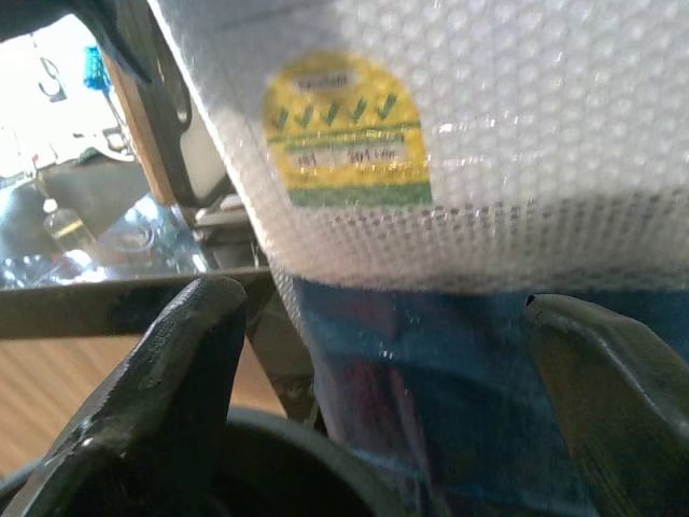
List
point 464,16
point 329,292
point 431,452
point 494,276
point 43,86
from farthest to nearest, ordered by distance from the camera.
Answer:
point 43,86
point 431,452
point 329,292
point 494,276
point 464,16

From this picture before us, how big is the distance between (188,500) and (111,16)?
145 mm

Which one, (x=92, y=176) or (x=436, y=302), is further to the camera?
(x=92, y=176)

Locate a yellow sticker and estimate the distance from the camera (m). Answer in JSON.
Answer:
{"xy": [347, 129], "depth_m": 0.208}

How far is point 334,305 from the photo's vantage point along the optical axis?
31.7 cm

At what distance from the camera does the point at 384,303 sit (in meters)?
0.294

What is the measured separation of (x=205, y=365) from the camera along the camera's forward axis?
73 millimetres

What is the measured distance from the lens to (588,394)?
76 mm

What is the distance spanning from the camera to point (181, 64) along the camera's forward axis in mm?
221

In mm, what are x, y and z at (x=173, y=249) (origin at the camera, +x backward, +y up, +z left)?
(-563, 10, 226)

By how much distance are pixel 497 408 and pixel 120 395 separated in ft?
0.985

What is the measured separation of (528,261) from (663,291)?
0.070 m

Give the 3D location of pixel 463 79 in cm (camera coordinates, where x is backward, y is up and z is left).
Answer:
(-17.9, 7.3, -4.7)

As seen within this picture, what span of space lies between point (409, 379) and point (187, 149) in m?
0.282

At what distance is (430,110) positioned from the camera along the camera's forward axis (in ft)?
0.623

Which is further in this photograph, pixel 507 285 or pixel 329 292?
pixel 329 292

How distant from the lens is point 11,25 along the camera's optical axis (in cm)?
13.8

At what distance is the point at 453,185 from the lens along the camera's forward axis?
0.211m
